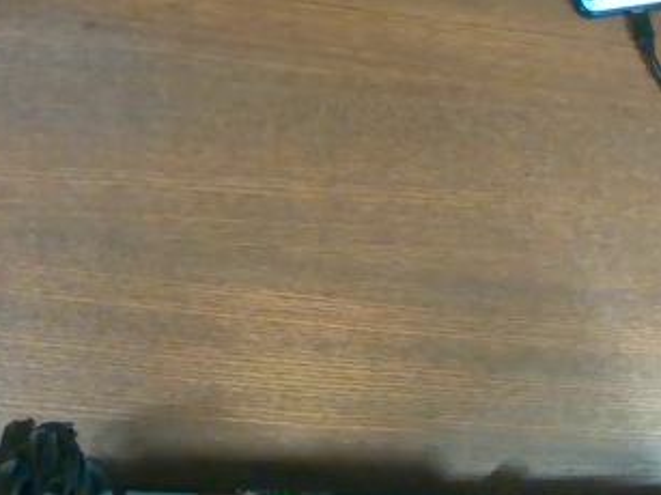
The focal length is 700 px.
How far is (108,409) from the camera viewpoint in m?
0.35

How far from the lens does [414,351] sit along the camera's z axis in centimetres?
36.4

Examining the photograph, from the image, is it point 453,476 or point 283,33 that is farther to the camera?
point 283,33

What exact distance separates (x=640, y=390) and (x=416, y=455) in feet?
0.42

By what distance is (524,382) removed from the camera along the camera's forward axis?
0.36m

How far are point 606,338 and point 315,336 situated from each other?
157 millimetres

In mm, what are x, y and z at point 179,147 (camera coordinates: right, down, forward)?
(-77, -52, 374)

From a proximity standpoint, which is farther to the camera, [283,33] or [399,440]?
[283,33]

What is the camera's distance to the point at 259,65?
381mm

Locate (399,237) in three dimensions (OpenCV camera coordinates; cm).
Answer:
(3.8, -0.5, 37.2)

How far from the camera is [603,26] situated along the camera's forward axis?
394 mm

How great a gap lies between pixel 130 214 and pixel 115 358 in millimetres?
71

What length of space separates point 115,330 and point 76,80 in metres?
0.13

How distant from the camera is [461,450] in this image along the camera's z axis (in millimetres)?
358

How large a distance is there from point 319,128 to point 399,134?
0.142 ft

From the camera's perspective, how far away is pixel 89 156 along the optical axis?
371 mm

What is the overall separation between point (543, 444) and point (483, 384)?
0.147 ft

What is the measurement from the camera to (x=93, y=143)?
1.221ft

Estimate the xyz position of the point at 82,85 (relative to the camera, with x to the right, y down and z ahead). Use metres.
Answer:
(-0.126, -0.084, 0.376)

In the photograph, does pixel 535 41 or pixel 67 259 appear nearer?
pixel 67 259

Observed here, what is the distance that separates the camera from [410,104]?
1.253 ft
